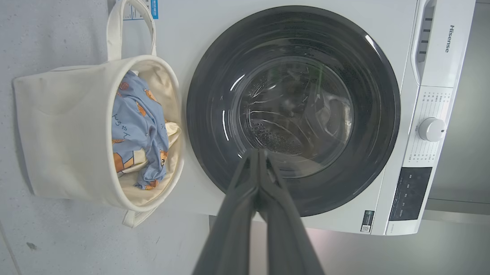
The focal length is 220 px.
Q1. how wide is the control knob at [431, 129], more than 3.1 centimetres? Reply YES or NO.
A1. YES

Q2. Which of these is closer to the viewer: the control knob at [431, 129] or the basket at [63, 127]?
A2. The basket sits closer.

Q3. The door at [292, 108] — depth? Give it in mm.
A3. 564 millimetres or so.

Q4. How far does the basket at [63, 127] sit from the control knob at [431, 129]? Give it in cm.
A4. Around 72.3 centimetres.

